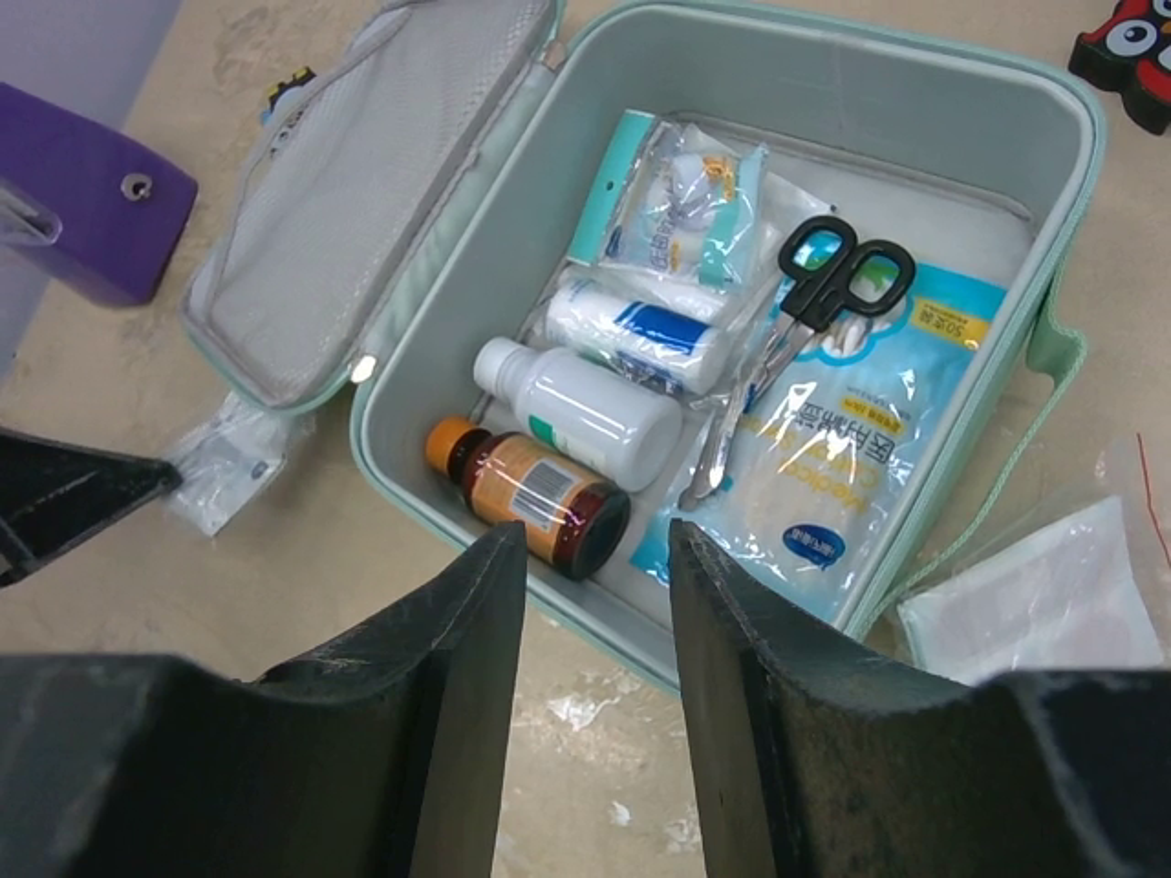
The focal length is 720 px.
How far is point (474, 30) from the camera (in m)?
0.351
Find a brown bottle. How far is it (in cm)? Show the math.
Position in the image: (515, 480)
Edges: (436, 428), (616, 547)
Span in the image = √((616 − 436)² + (547 − 428)²) = 216 px
True span ≈ 10.3 cm
Depth = focal length × true span / span in the image = 720 × 10.3 / 216 = 34.3 cm
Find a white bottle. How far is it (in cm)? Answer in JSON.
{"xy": [599, 419], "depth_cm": 30.9}
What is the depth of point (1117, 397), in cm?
28.3
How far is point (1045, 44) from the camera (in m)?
0.331
